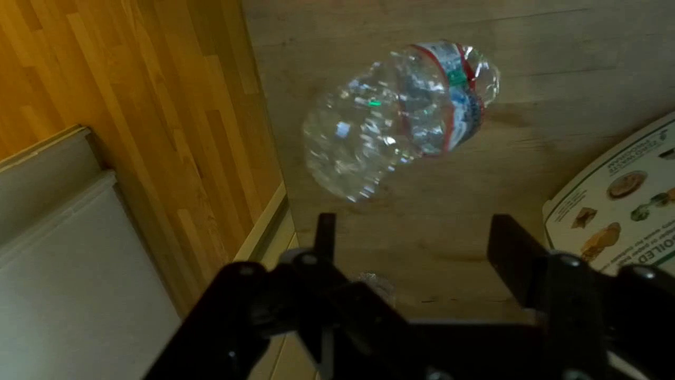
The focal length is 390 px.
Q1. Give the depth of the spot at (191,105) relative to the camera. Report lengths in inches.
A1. 54.5 in.

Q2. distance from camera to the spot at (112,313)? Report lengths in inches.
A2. 63.2 in.

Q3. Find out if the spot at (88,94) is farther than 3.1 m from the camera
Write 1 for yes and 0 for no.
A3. 0

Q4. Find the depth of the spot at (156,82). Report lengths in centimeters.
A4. 135.6 cm.

